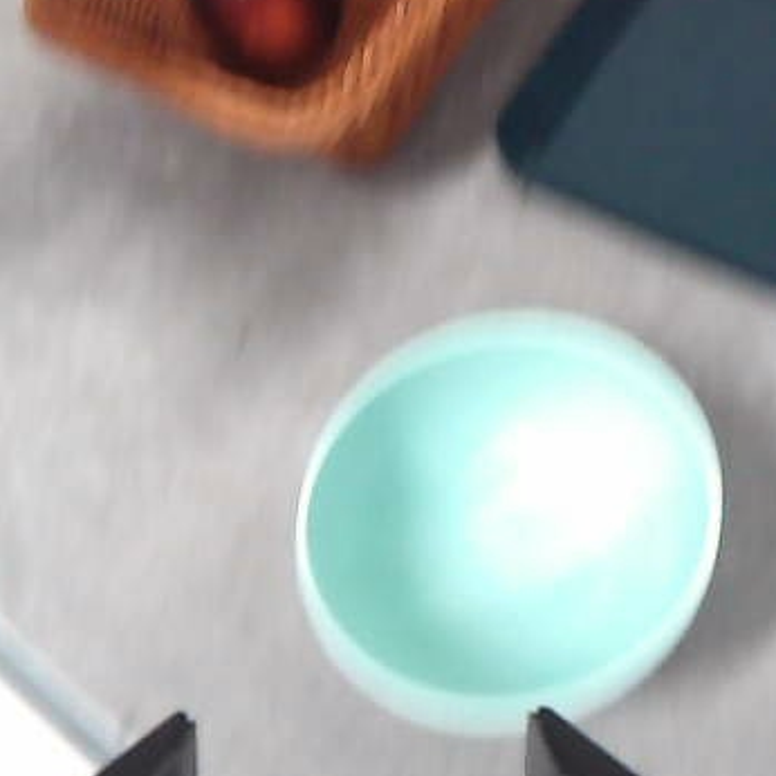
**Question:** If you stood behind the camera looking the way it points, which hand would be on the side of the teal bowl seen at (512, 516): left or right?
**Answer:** right

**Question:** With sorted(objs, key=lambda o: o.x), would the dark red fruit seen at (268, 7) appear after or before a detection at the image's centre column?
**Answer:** before

